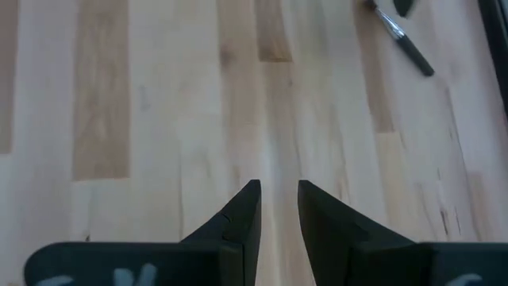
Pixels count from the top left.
alignment offset from the gripper axis to the makeup brush seen at column 395, row 31:
right 18 centimeters; up 8 centimeters
the makeup brush seen at column 395, row 31 approach-axis distance ahead of gripper:
28 centimeters
